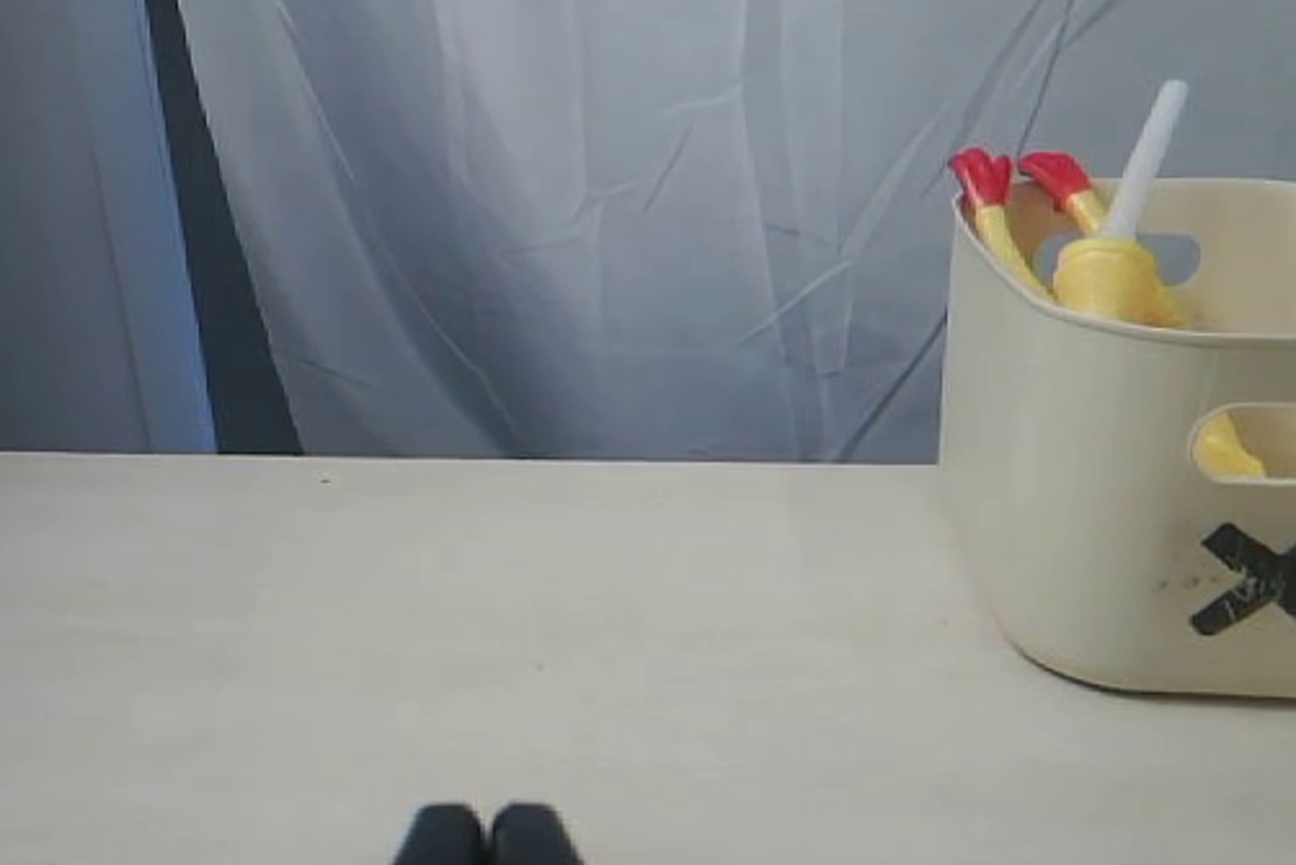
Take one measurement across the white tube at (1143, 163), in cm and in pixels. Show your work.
True size ≈ 7.0 cm
Edges: (1116, 235), (1175, 81)
Size in pixels = √((1175 − 1116)² + (235 − 81)²) = 165 px
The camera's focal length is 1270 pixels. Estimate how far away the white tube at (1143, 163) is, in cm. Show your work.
Distance from the camera = focal length × true size ÷ size in pixels = 1270 × 7.0 ÷ 165 = 53.9 cm
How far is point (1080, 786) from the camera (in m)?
0.438
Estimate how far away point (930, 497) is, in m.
0.646
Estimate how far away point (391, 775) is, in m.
0.458
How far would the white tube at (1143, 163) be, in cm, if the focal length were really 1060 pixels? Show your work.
Distance from the camera = focal length × true size ÷ size in pixels = 1060 × 7.0 ÷ 165 = 45.0 cm
